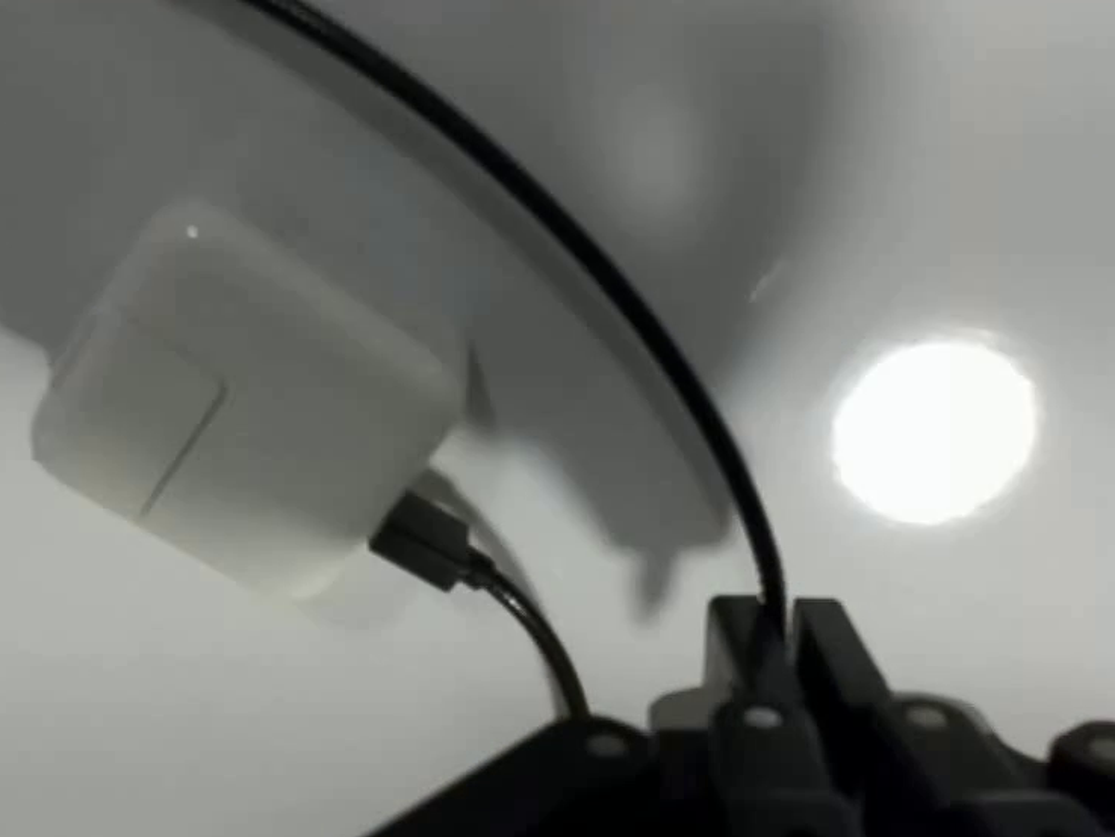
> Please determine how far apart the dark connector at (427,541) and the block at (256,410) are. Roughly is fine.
The estimated distance from the block to the dark connector is 4 centimetres.
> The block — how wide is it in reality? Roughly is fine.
A gripper closing on the block needs an opening of about 4 centimetres.
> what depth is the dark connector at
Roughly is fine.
The dark connector has a depth from the camera of 17 centimetres.
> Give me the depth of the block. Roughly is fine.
The depth of the block is 14 centimetres.
